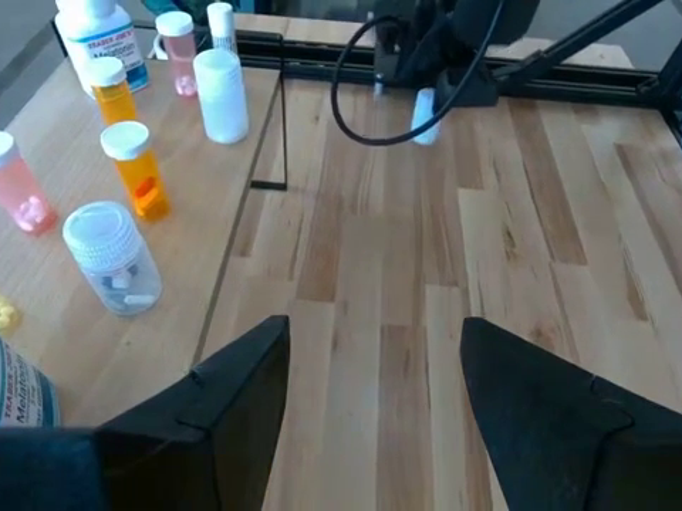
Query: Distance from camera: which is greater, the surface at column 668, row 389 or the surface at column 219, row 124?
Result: The surface at column 668, row 389 lies farther out.
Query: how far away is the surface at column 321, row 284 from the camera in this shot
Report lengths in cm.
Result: Looks like 46.0cm.
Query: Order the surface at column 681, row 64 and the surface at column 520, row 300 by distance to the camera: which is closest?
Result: The surface at column 520, row 300 is nearer.
